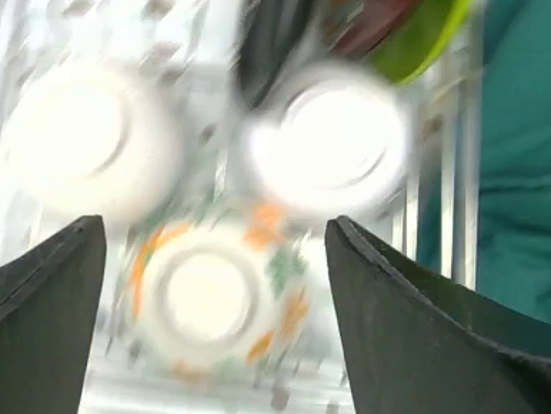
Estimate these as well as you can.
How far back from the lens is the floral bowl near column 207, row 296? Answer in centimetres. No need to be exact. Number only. 31
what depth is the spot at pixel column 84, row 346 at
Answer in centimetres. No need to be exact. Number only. 13
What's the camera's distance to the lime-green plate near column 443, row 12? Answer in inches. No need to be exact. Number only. 11
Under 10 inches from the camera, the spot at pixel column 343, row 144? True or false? False.
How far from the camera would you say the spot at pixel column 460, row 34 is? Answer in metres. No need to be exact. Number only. 0.42
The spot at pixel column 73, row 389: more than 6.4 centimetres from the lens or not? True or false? True.
